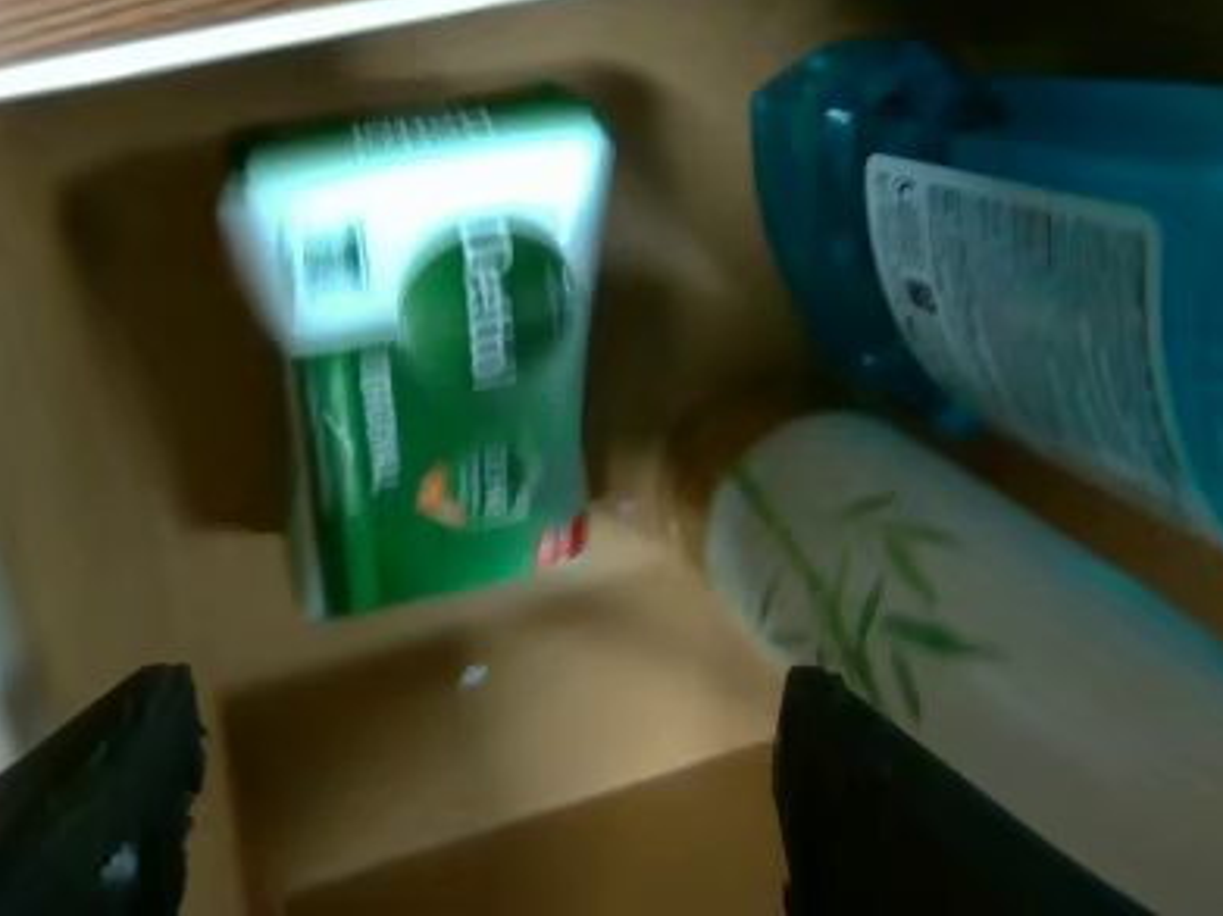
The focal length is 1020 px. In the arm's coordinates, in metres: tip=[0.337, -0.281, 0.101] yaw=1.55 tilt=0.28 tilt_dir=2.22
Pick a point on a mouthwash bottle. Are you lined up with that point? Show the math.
Mouthwash bottle: at (1155, 273)
Where the gripper would land: (392, 445)
Error right in the image: about 0.082 m
Error up in the image: about 0.037 m
Image right, in the arm's axes = (cos(yaw), sin(yaw)) = (cos(1.55), sin(1.55)) = (0.021, 1.000)
Image up, in the arm's axes = (-sin(yaw), cos(yaw)) = (-1.000, 0.021)
Move = error right * image right + error up * image up = 0.082 * (0.021, 1.000) + 0.037 * (-1.000, 0.021) = (-0.035, 0.083) m
New position = tip + move = (0.337, -0.281) + (-0.035, 0.083) = (0.302, -0.198) m
Distance to move = sqrt((-0.035)^2 + 0.083^2) = 0.090 m
Lined up (within 0.02 m)? 0.090 >= 0.02, so no
